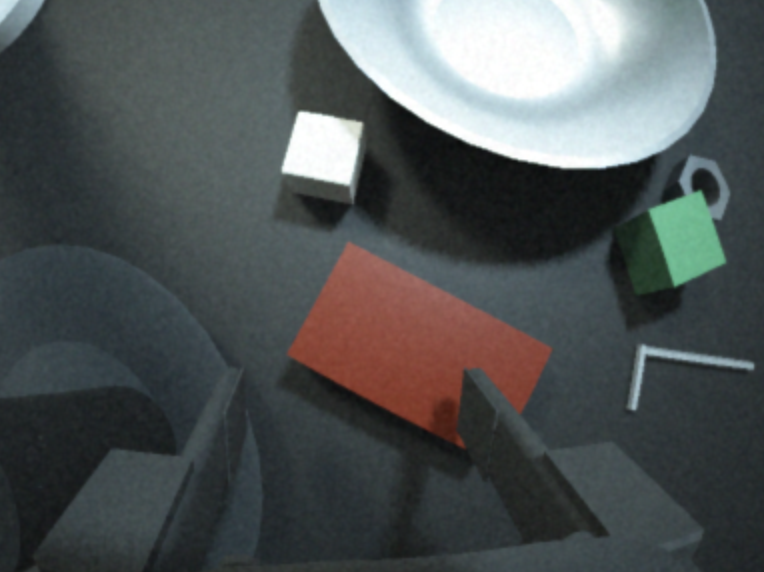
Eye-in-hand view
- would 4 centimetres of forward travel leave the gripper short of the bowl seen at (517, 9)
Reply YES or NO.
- YES
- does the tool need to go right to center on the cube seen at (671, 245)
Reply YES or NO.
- YES
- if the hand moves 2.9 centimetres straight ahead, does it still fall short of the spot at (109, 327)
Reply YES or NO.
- YES
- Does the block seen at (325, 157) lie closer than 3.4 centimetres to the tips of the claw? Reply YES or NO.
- NO
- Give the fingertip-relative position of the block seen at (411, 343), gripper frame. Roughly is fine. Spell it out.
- right by two centimetres, up by one centimetre and forward by two centimetres
